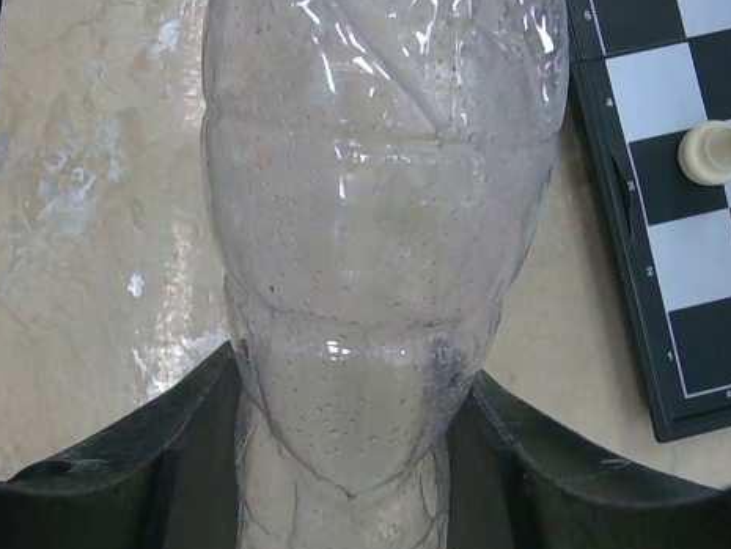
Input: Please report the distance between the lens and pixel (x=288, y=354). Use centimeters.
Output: 8.8 cm
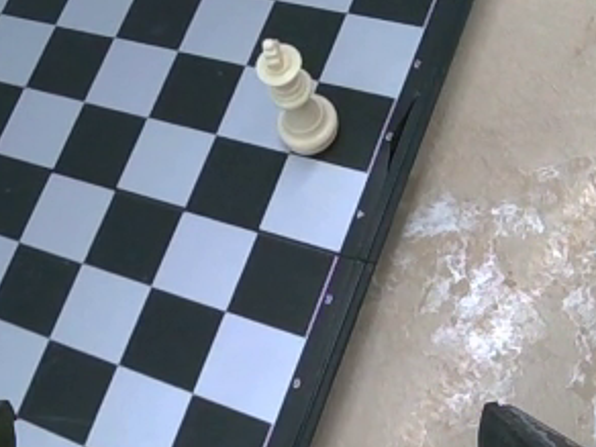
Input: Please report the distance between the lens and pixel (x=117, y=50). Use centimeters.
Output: 38.2 cm
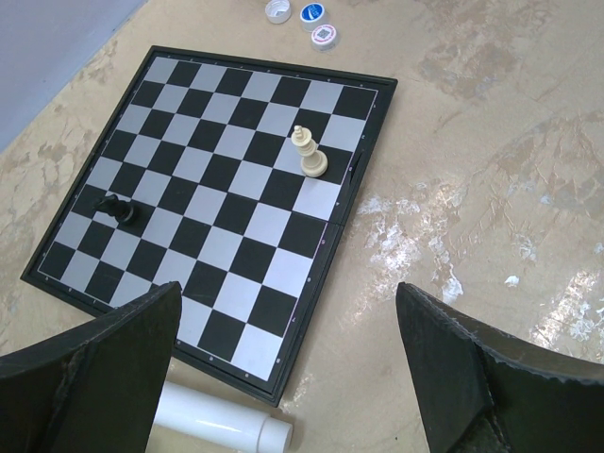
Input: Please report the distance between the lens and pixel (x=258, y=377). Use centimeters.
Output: 29.7 cm
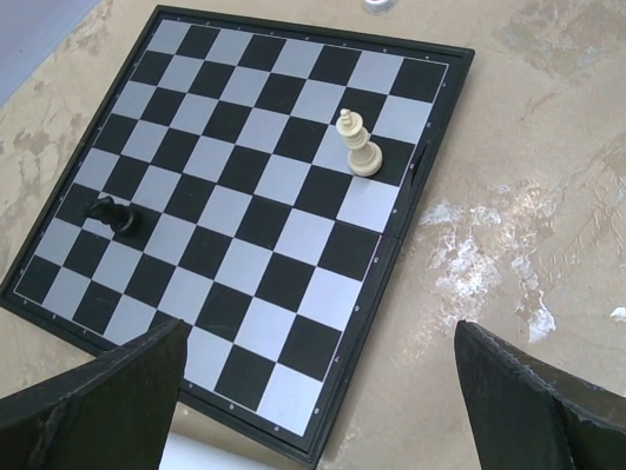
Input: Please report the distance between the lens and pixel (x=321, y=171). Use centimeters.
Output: 34.5 cm
